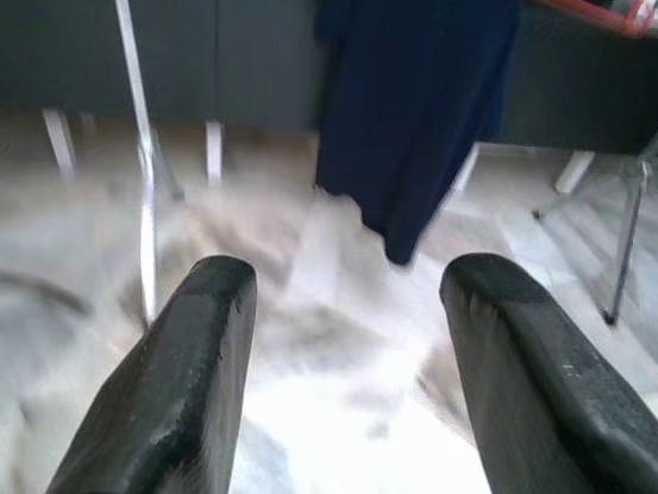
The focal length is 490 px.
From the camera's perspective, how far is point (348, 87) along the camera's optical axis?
37.89 inches

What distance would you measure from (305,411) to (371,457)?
0.469ft

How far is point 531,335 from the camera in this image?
0.068 metres

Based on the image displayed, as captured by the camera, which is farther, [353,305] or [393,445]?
[353,305]

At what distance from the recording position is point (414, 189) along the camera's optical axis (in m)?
0.916

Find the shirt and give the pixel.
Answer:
[415,70]

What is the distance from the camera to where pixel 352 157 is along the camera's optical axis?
1.042 meters

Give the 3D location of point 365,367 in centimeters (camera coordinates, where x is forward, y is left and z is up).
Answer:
(97.3, -7.5, -24.2)

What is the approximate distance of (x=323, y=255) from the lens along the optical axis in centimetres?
118.5

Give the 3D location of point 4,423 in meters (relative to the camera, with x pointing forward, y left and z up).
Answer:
(0.791, 0.544, -0.295)

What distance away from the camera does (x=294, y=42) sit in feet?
3.309

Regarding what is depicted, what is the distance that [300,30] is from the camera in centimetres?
99.0

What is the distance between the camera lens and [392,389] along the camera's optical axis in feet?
3.111

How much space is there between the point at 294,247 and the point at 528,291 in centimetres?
111.5

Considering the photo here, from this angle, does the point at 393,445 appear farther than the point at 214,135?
No

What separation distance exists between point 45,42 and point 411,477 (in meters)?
1.072

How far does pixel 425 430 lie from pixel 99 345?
2.085 feet

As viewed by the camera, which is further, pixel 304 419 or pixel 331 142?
pixel 331 142
